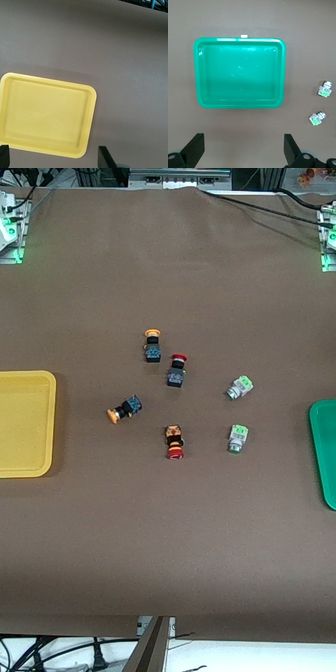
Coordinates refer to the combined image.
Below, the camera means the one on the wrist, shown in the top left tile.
From the lens, the yellow tray at pixel (45,115) is about 55.1 cm away.
Laterally, the yellow tray at pixel (45,115) lies away from the gripper tips by 5.9 cm to the left.
